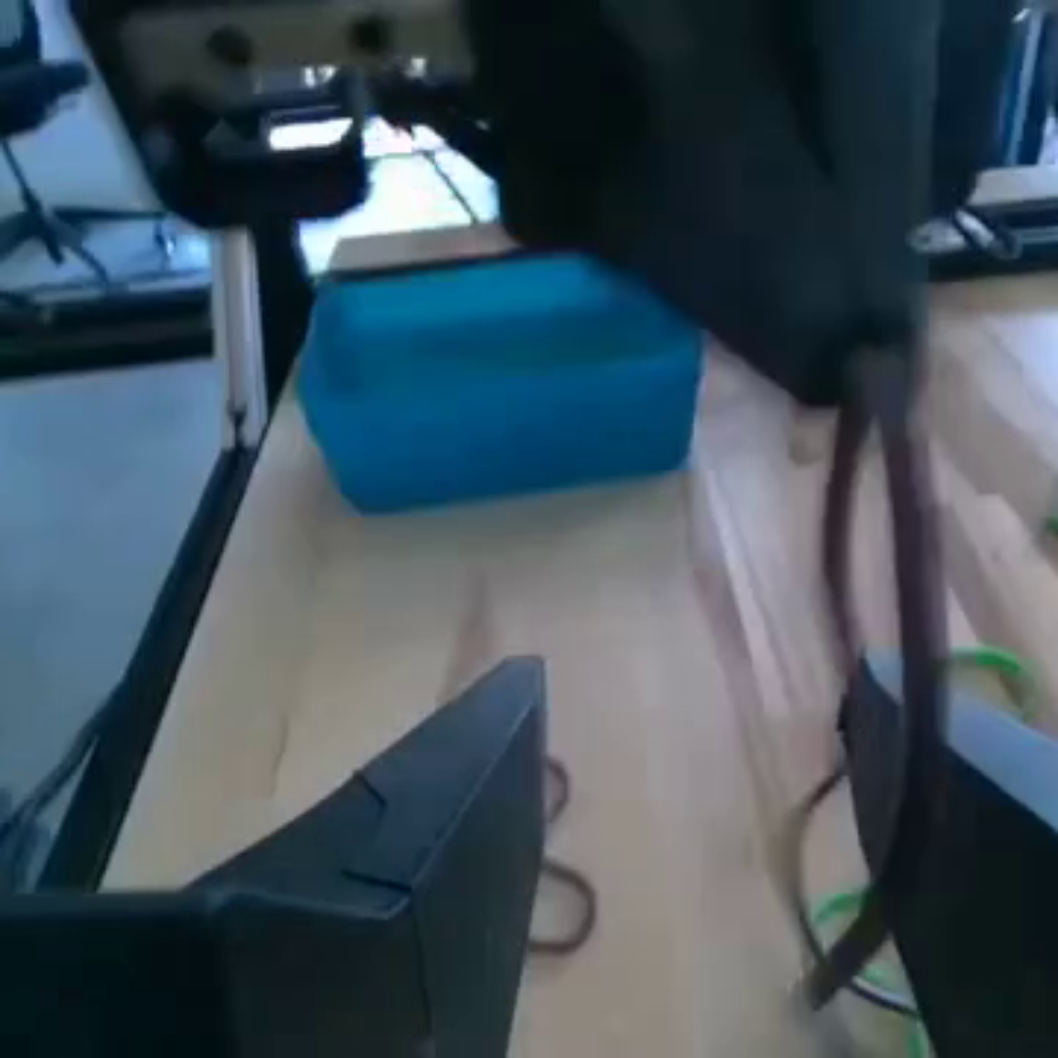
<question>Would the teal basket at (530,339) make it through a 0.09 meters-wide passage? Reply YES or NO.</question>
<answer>NO.</answer>
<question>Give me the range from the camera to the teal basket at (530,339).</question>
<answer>About 52.8 centimeters.</answer>
